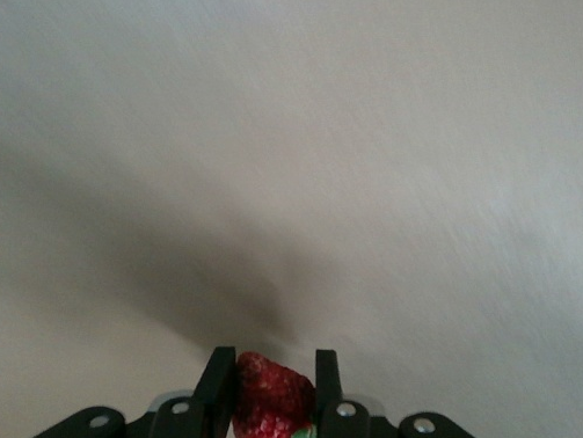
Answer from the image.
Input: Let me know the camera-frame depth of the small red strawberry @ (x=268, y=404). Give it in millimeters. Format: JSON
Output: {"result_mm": 138}
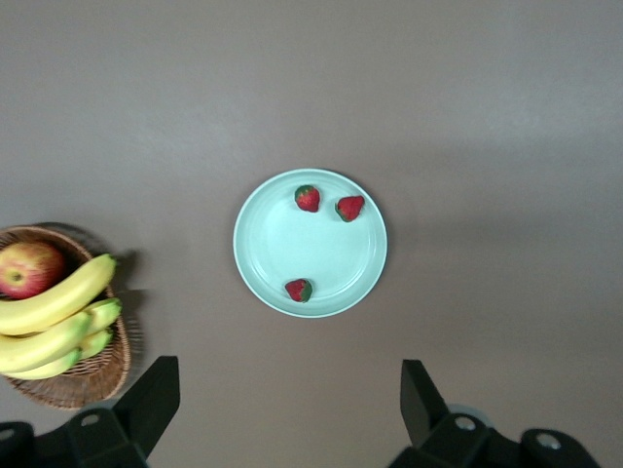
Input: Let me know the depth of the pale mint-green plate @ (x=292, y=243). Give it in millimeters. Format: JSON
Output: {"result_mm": 510}
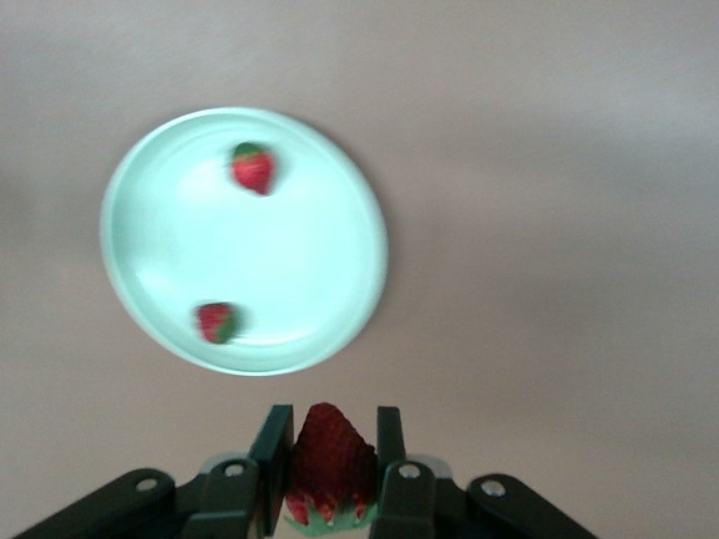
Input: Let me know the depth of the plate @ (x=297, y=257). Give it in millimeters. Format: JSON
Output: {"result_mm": 364}
